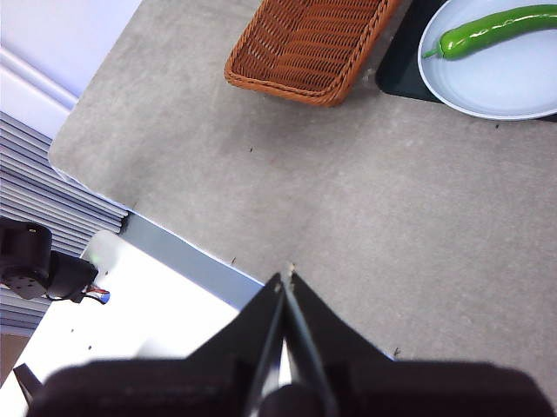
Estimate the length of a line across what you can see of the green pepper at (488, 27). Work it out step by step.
True size ≈ 2.8 cm
Endpoints: (485, 17), (493, 43)
Apparent size = √((493 − 485)² + (43 − 17)²) = 27 px
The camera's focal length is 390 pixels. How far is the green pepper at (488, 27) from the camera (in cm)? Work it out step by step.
Distance = focal length × true size ÷ apparent size = 390 × 2.8 ÷ 27 = 40.4 cm
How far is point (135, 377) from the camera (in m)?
0.054
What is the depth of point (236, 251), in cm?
48.7
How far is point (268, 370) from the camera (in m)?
0.091
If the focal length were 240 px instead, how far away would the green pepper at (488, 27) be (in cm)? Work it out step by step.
Distance = focal length × true size ÷ apparent size = 240 × 2.8 ÷ 27 = 24.9 cm
